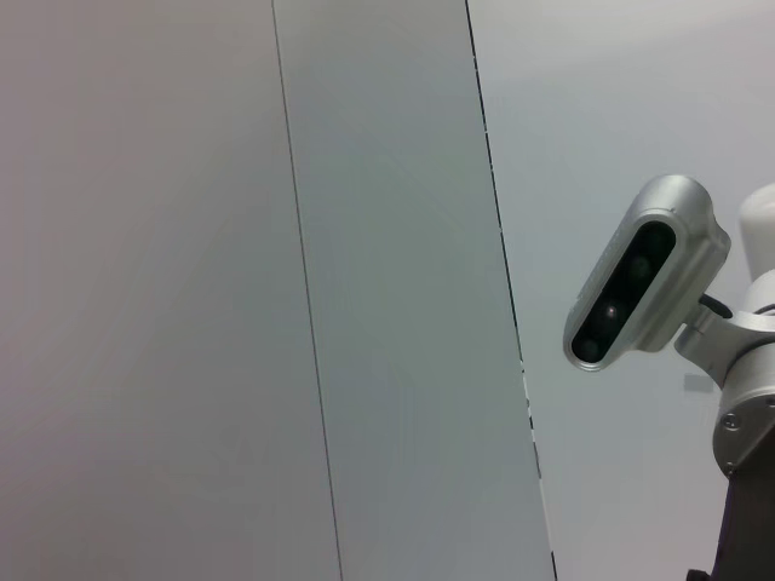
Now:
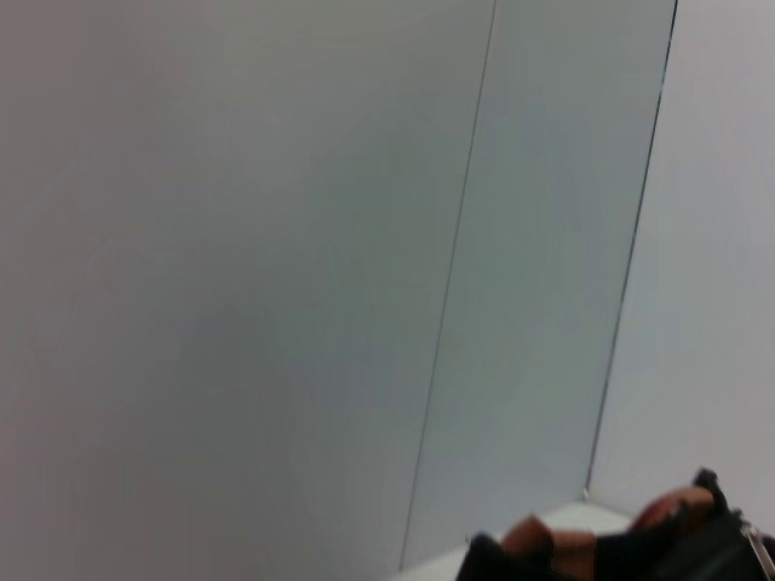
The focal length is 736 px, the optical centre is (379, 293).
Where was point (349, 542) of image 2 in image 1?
out of view
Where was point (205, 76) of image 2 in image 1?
out of view
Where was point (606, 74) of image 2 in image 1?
[430, 178]
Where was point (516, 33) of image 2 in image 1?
[318, 162]
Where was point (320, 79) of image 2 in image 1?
[89, 262]
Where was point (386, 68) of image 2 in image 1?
[174, 230]
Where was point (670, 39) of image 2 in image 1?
[484, 131]
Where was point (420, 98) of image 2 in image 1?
[226, 251]
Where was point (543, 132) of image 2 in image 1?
[381, 250]
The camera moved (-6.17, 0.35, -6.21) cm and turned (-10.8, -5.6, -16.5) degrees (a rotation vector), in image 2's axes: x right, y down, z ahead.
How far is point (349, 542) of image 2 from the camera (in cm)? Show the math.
Same point in image 1: out of view, so can't triangulate
Estimated depth ≈ 59.2 cm
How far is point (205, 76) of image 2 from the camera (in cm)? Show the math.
Same point in image 1: out of view, so can't triangulate
Estimated depth ≈ 41.7 cm
